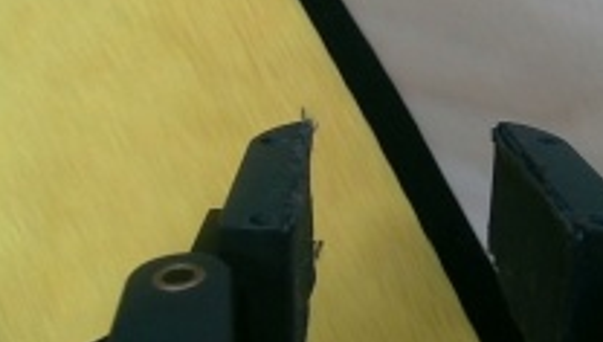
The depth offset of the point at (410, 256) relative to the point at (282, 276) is 93 mm.
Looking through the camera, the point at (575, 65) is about 179 mm away.
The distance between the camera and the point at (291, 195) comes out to 82 mm.
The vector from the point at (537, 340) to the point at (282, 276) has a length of 35 mm.
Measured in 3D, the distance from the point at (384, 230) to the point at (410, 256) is 10 mm.
